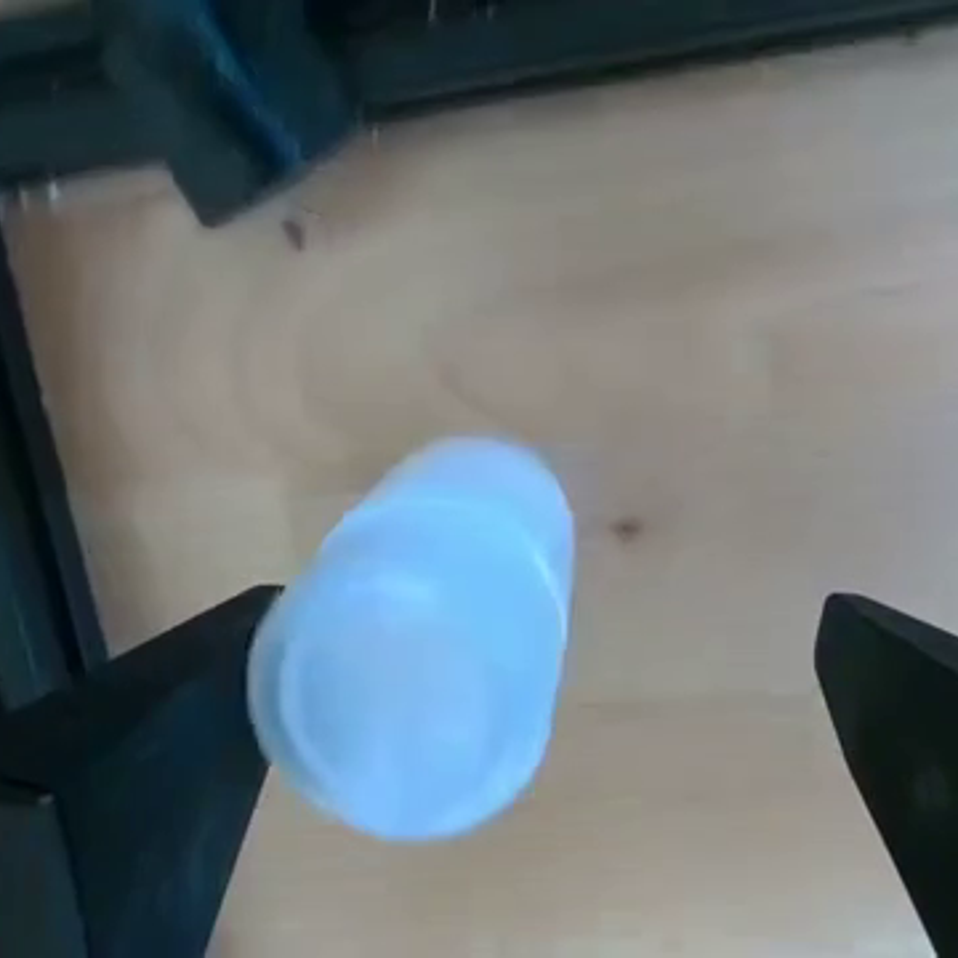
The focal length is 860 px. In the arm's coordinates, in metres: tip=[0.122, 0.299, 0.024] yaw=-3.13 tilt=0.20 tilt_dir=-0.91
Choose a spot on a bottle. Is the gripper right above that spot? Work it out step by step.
Bottle: pixel (408, 647)
Going straight down, the gripper lands at: (558, 637)
Offset right in the image ≈ -0.013 m
Offset up in the image ≈ 0.009 m
Image right, in the arm's axes = (cos(yaw), sin(yaw)) = (cos(-3.13), sin(-3.13)) = (-1.000, -0.012)
Image up, in the arm's axes = (-sin(yaw), cos(yaw)) = (0.012, -1.000)
Move = offset right * image right + offset up * image up = -0.013 * (-1.000, -0.012) + 0.009 * (0.012, -1.000) = (0.013, -0.009) m
Goal = tip + move = (0.122, 0.299) + (0.013, -0.009) = (0.135, 0.290) m
Length of the move = sqrt(0.013^2 + (-0.009)^2) = 0.016 m
Lined up (within 0.02 m)? 0.016 < 0.02, so yes
